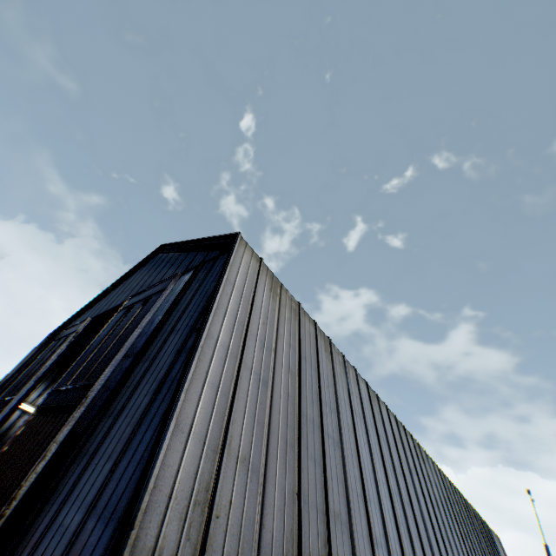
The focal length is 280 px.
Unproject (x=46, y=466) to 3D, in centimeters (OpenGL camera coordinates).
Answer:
(-626, -511, -752)

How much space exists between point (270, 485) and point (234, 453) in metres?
1.38

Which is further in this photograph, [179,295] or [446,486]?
[446,486]

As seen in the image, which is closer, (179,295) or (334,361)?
(179,295)

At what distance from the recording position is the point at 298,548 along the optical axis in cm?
631

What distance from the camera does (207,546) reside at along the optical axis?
4566mm

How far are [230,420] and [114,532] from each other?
8.27 ft

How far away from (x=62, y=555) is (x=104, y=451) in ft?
5.83

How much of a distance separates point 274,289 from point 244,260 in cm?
193

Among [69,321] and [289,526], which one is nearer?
[289,526]

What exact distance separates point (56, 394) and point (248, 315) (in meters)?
8.89

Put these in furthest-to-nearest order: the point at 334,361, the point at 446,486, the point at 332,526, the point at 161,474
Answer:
the point at 446,486
the point at 334,361
the point at 332,526
the point at 161,474

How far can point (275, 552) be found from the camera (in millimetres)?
5785

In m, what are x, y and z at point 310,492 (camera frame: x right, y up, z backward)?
(0.89, -5.85, -7.59)

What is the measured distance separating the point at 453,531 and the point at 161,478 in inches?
902

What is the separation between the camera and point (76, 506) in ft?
18.3

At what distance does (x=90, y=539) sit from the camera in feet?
15.4

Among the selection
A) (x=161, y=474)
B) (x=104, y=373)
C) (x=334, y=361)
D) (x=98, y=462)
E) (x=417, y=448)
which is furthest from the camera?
(x=417, y=448)

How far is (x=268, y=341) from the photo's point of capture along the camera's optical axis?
364 inches

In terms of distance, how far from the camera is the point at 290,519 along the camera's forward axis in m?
6.53

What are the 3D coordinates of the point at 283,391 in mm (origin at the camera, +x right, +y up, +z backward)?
(176, -3533, -8664)

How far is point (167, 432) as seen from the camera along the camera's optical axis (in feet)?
16.0

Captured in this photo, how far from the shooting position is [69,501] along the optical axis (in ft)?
19.1
